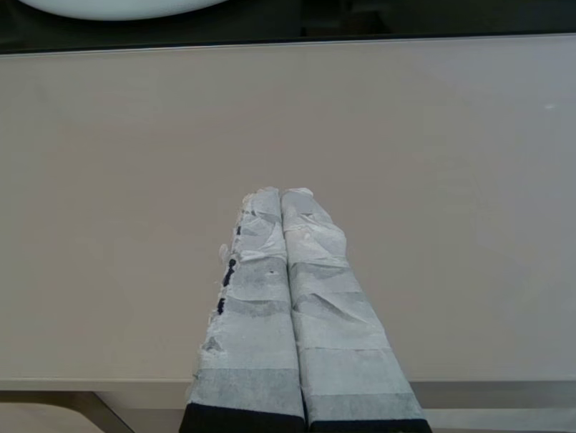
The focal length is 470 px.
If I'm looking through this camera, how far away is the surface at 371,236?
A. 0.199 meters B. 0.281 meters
B
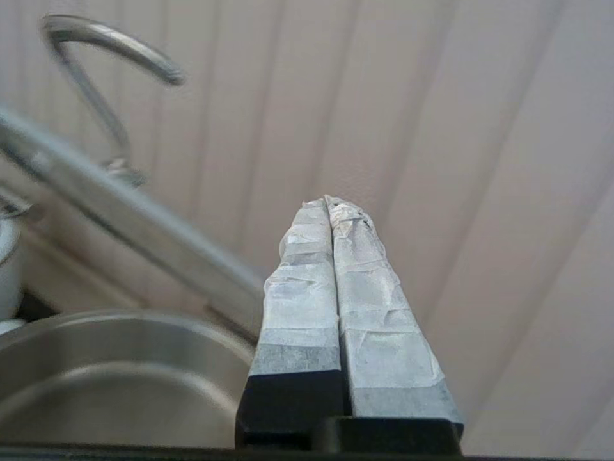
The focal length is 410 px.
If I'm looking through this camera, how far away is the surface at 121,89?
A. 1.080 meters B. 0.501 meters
B
